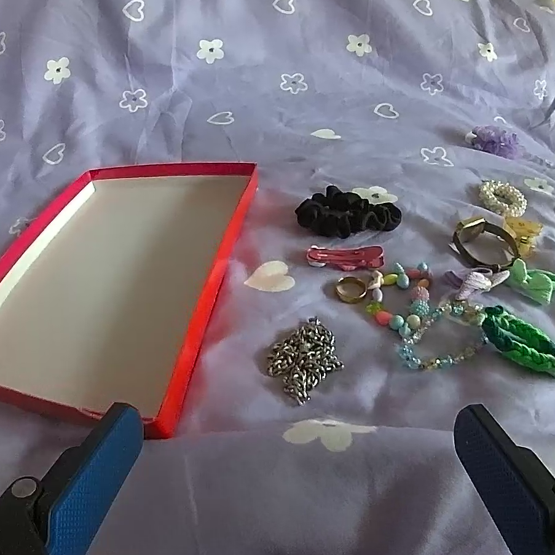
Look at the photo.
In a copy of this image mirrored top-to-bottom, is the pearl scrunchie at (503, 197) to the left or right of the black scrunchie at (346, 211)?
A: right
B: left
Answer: A
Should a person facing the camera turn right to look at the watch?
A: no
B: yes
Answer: A
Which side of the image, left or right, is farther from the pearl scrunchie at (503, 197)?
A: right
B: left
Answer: B
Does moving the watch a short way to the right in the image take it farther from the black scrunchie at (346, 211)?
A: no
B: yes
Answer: B
